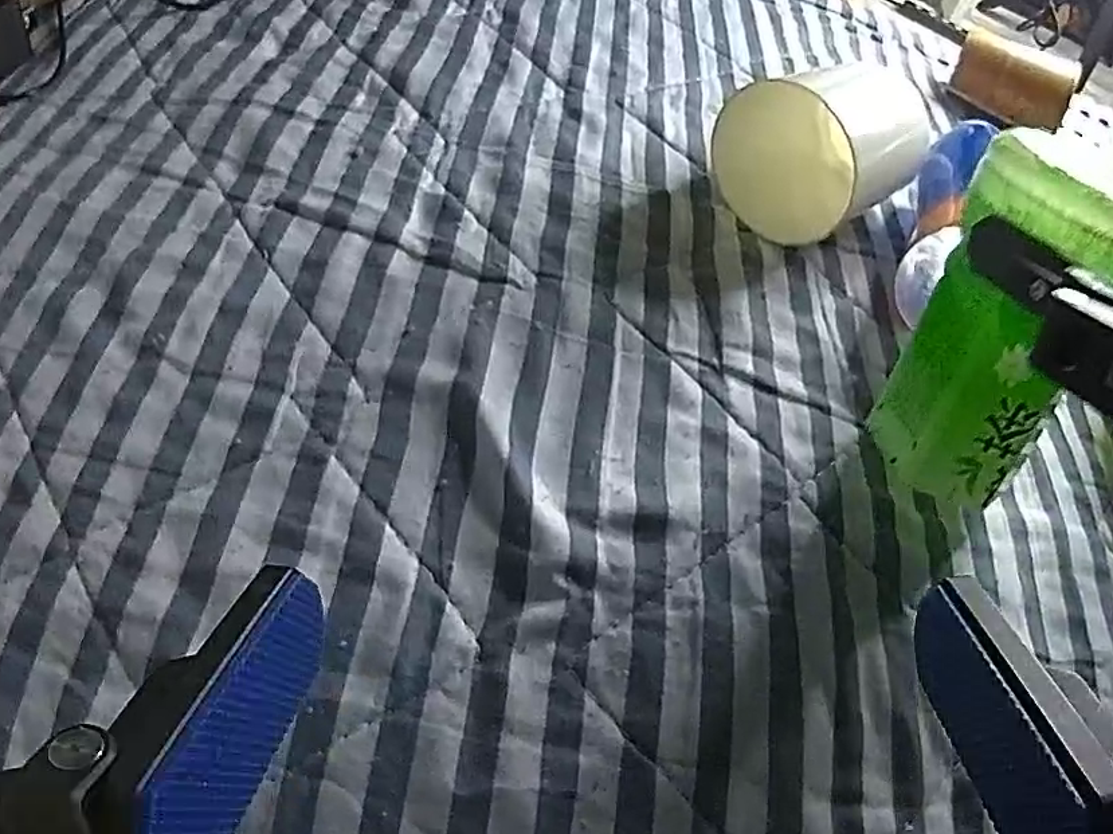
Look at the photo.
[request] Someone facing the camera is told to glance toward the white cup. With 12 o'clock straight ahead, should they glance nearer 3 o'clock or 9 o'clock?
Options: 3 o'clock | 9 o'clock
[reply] 9 o'clock
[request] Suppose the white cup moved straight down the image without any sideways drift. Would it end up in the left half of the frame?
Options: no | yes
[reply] no
